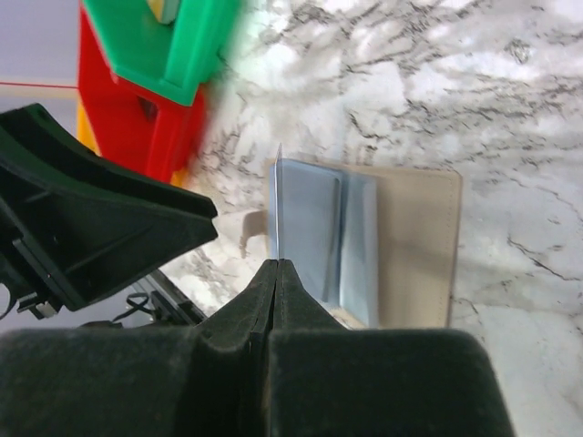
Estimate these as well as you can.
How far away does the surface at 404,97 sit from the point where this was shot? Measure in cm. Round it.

It's 19 centimetres away.

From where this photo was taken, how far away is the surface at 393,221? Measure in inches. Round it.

Depth: 8 inches.

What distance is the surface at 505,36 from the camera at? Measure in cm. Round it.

That's 15 centimetres.

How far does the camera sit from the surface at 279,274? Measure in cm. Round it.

Looks like 12 centimetres.

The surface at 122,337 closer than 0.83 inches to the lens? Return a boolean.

False

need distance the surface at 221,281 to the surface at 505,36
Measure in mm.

Best guess: 326 millimetres.

